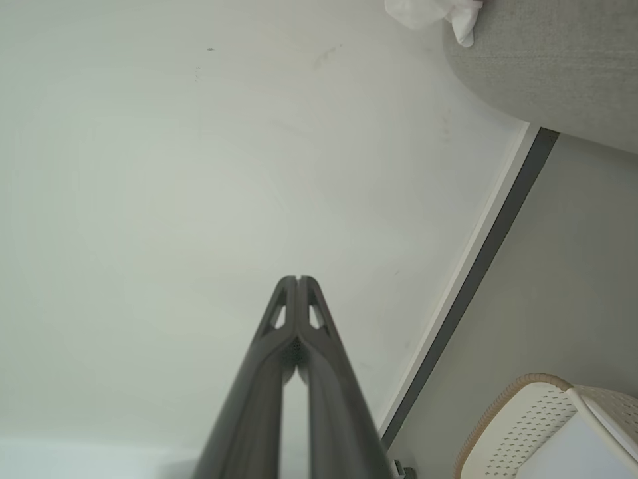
How far away does the spot at pixel (512, 402) sit from the point where this was shot? A rough figure will do. Tell me briefly.

Depth: 0.44 m.

Check whether the distance from the camera to the spot at pixel (341, 88) is below 1 m. (yes/no)

Yes

Is it the spot at pixel (551, 332) or the spot at pixel (439, 319) that's closer to the camera? Tell me briefly.

Should be the spot at pixel (551, 332).

What depth would a depth sensor at the camera report for the spot at pixel (579, 355)? A rough figure will do. Tell me briefly.

0.50 m.

Tell me how far into the scene the spot at pixel (66, 417) sits, measured from the camera. A rough figure will do. Tell me briefly.

Maybe 0.79 m.

